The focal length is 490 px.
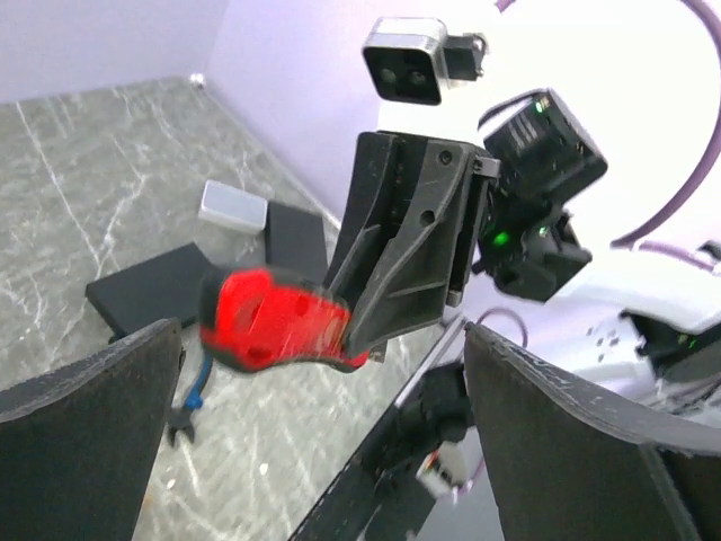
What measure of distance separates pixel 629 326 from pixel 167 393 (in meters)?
0.519

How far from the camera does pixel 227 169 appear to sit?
2.767ft

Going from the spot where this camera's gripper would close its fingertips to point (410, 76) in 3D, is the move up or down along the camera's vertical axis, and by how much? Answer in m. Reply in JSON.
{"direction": "up", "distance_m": 0.123}

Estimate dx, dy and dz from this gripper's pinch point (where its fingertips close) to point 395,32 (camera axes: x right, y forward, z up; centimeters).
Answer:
(3.1, 10.7, 14.4)

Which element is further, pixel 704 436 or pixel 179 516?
pixel 179 516

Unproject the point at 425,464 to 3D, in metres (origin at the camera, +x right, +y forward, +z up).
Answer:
(0.089, 0.674, -0.269)

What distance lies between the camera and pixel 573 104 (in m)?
0.685

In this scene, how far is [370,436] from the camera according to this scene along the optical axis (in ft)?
2.180

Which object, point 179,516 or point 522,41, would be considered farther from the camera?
point 522,41

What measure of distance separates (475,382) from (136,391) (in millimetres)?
89

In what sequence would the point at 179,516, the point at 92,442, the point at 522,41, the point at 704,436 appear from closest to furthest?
the point at 704,436 < the point at 92,442 < the point at 179,516 < the point at 522,41

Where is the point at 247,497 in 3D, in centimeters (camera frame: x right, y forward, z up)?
(-12.7, 53.5, -25.4)

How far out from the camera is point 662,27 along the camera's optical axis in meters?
0.603

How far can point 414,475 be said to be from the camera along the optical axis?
2.165 feet

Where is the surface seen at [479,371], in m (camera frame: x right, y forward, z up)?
(0.032, 0.132, -0.027)

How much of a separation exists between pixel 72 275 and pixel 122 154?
245 millimetres

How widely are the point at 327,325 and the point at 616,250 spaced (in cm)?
31.2

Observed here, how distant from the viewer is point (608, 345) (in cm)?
53.0

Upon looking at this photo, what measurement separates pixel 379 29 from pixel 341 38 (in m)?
0.611

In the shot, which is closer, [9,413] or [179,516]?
[9,413]

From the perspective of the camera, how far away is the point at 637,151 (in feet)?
2.199

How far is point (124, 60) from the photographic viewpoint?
2.636 ft

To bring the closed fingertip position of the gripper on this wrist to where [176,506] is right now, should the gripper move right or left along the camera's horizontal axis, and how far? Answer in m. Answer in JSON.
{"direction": "left", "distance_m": 0.179}

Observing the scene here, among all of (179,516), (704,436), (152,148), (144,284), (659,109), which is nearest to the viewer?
(704,436)

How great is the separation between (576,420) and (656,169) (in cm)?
70.9

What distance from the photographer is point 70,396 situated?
0.087 m

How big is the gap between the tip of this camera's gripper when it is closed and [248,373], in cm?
3.5
